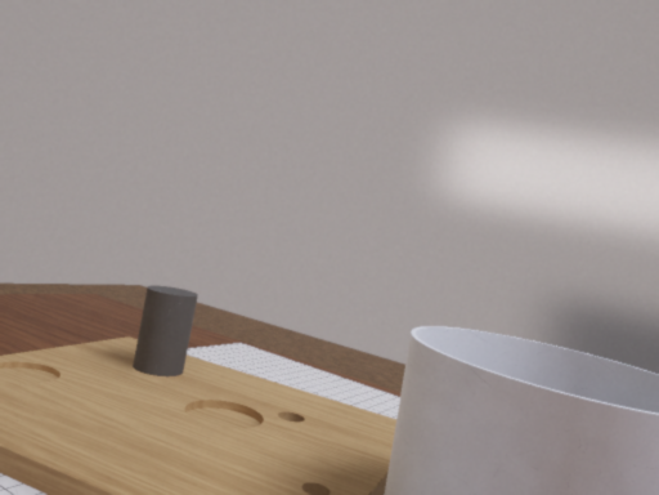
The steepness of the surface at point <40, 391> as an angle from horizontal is 0 deg.
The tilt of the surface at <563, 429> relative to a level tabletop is 88 deg.
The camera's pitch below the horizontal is 2 deg.
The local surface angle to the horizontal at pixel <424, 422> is 88 deg.
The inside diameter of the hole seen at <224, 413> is 4 cm.
